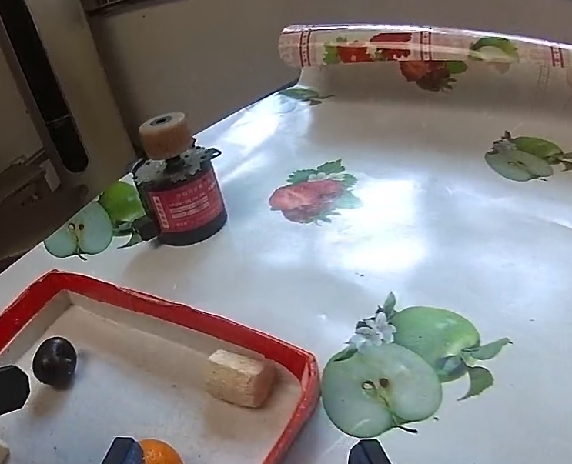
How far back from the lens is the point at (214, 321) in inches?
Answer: About 9.0 inches.
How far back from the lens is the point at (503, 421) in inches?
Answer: About 7.4 inches.
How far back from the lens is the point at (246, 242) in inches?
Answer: About 13.1 inches.
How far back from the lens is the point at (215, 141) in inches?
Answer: About 17.7 inches.
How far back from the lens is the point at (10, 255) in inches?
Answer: About 38.8 inches.
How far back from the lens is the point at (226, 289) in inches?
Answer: About 11.6 inches.
